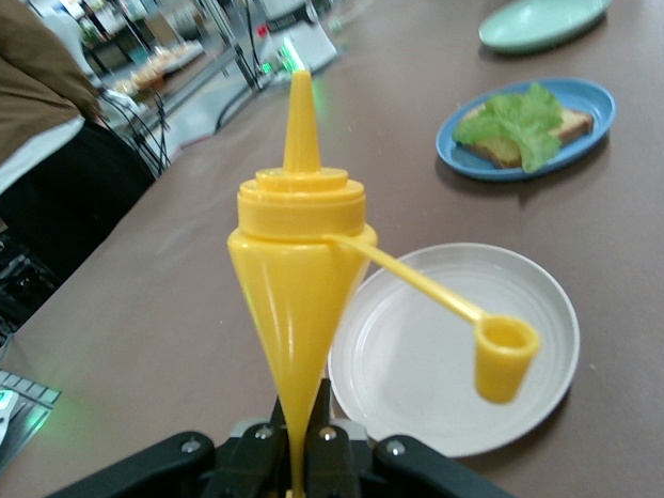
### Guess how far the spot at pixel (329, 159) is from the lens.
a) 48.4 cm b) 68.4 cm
b) 68.4 cm

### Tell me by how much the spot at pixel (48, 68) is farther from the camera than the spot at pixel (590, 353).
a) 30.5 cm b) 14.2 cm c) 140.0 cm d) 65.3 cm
d) 65.3 cm

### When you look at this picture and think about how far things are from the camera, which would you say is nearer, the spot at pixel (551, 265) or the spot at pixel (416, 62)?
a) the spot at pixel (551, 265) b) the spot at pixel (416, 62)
a) the spot at pixel (551, 265)

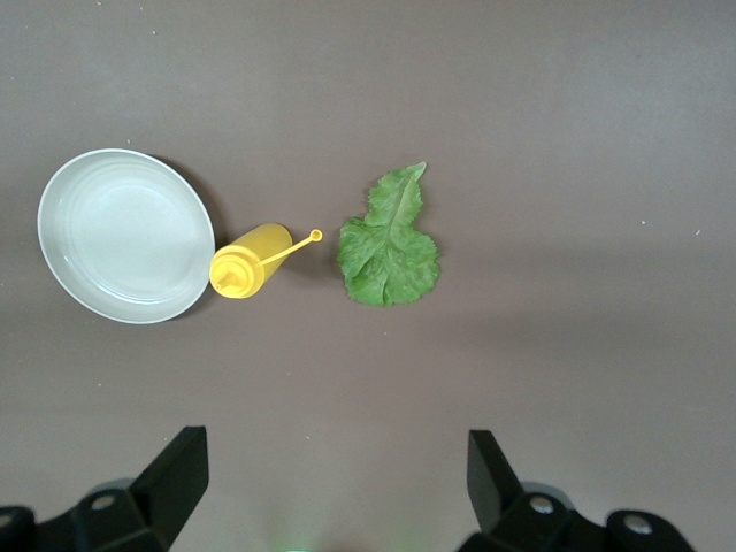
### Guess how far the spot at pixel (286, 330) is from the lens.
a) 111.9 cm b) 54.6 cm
b) 54.6 cm

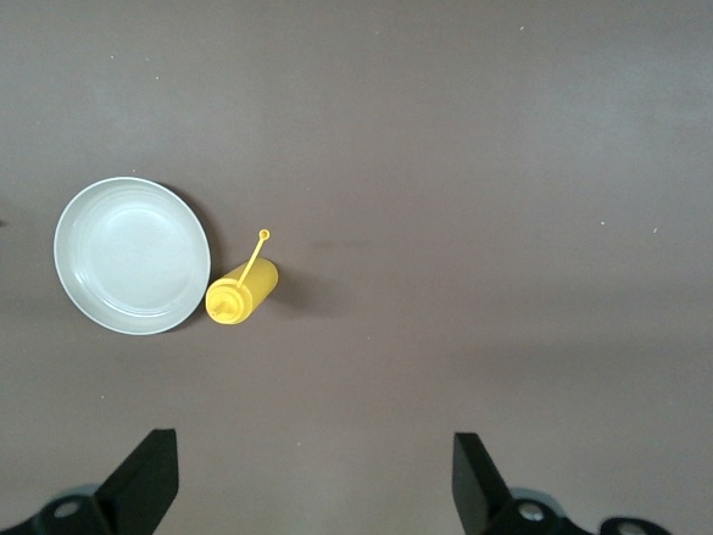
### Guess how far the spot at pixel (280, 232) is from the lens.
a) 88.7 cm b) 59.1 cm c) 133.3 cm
b) 59.1 cm

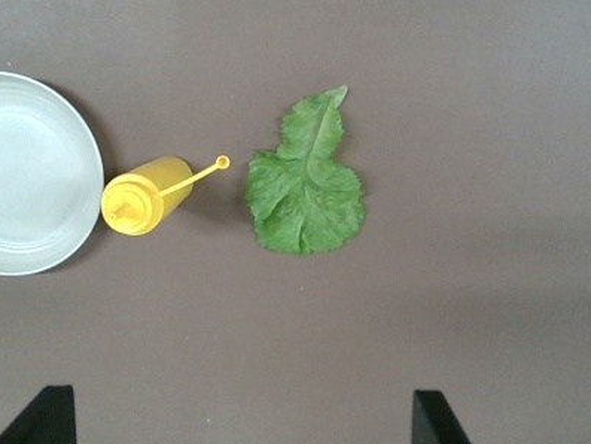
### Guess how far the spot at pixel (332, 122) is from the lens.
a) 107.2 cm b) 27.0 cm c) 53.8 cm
c) 53.8 cm

